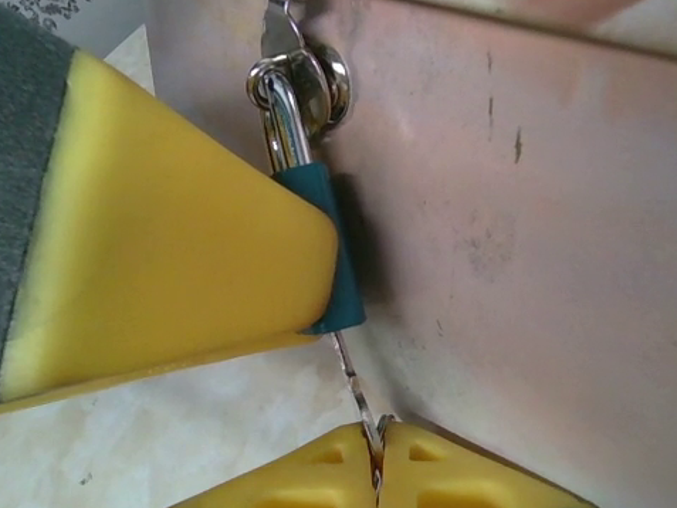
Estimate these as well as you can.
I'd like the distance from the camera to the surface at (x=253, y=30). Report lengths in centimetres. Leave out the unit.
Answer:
9.9
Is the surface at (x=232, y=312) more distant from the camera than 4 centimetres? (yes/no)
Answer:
yes
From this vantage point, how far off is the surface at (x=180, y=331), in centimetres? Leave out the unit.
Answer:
6.1
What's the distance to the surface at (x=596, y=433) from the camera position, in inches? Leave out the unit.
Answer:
2.6
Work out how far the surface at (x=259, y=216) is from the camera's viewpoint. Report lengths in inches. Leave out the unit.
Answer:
2.7
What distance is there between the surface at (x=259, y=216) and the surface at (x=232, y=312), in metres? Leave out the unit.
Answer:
0.012
